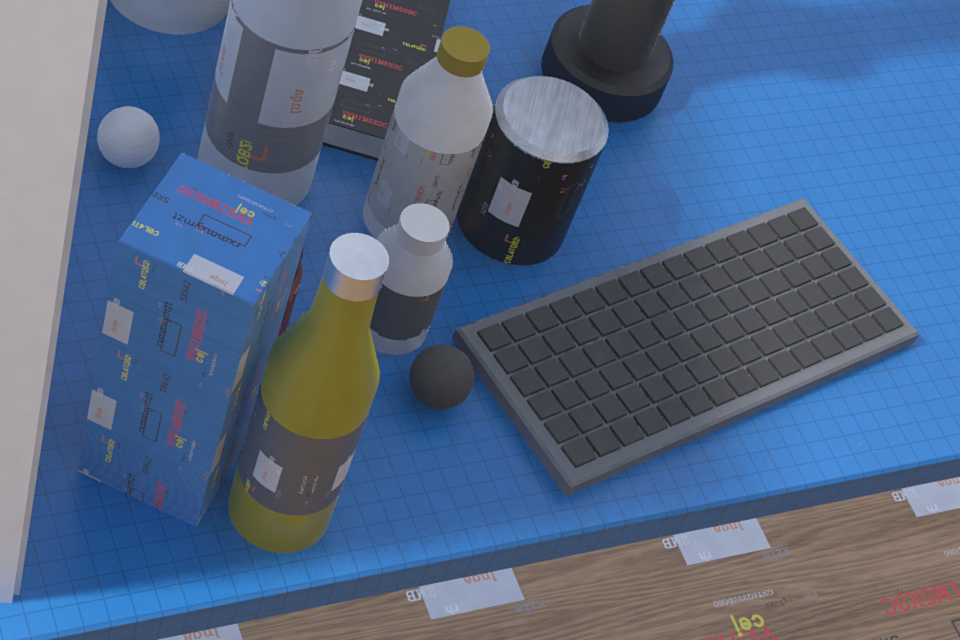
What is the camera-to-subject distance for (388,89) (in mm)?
1384

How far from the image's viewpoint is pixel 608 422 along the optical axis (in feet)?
4.142

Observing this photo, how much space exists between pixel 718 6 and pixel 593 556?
3.187 feet

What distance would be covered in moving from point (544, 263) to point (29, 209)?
0.549m

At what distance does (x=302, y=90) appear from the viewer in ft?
4.040

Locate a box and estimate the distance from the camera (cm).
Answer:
(189, 336), 104.0 cm

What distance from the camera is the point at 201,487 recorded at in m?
1.130

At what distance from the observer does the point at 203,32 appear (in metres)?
1.405

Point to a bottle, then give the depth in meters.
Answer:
(311, 406), 1.057 meters

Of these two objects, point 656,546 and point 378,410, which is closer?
point 378,410

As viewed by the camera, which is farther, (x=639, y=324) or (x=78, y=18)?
(x=639, y=324)

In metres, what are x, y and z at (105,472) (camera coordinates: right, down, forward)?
(-0.212, 0.086, 1.154)

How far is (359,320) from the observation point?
1.026 meters

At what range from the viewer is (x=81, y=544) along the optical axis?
1135mm

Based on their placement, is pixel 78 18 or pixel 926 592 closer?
pixel 78 18

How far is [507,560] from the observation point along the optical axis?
1.220 meters

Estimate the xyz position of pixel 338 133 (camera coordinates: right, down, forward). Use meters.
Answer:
(-0.094, -0.124, 1.360)

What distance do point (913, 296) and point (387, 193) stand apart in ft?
1.265

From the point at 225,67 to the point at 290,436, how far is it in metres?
0.276
